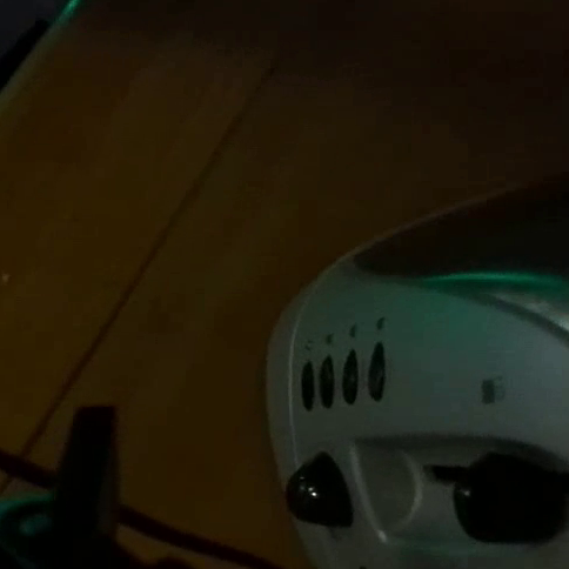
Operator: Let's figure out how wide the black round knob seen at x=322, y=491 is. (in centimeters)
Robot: 2.1 centimeters
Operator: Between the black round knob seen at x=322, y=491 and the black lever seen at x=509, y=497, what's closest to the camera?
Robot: the black lever
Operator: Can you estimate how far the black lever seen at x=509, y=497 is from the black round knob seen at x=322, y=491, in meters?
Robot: 0.083 meters
